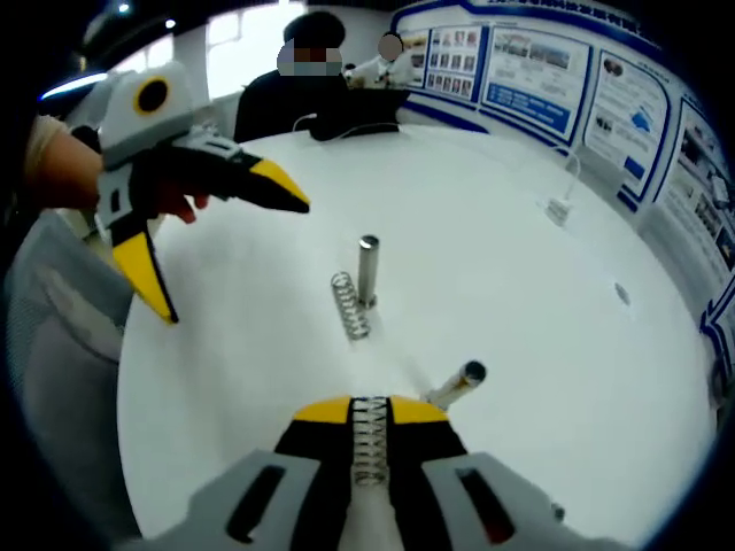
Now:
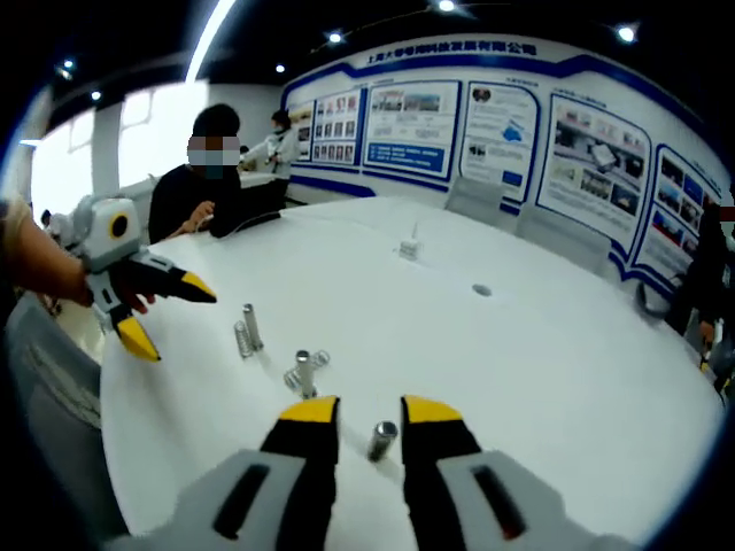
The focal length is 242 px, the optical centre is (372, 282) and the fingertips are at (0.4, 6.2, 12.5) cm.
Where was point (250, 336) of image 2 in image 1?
[360, 290]
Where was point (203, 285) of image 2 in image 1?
[289, 182]
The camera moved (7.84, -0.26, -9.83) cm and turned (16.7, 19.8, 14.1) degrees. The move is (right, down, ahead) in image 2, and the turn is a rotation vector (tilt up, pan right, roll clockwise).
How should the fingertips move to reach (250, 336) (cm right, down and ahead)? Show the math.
Match in image 1: (360, 290)
Lens distortion: too large to triangulate
Depth by eye ~ 24.0 cm
Right of the camera ~ -13.5 cm
Down from the camera ~ 6.0 cm
From the fingertips = (right, down, depth) - fingertips = (-13.5, 6.0, 24.0) - (0.4, 6.2, 12.5) = (-13.9, -0.2, 11.5) cm
Between the fingers? no
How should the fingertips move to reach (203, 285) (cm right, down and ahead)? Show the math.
Match in image 1: (289, 182)
Lens distortion: too large to triangulate
Depth by eye ~ 21.3 cm
Right of the camera ~ -18.0 cm
Down from the camera ~ 0.3 cm
From the fingertips = (right, down, depth) - fingertips = (-18.0, 0.3, 21.3) - (0.4, 6.2, 12.5) = (-18.4, -5.9, 8.8) cm
Between the fingers? no
